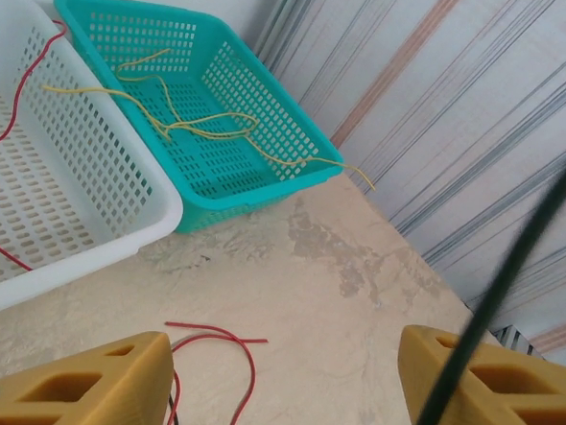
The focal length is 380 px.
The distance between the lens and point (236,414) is 35 centimetres.
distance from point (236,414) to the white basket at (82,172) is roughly 29 centimetres
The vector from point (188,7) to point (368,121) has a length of 40 centimetres.
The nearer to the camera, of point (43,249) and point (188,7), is point (43,249).
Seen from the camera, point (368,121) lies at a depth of 73 centimetres.
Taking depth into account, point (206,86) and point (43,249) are 39 centimetres apart.
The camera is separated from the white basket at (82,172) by 39 centimetres.
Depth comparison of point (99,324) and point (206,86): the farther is point (206,86).
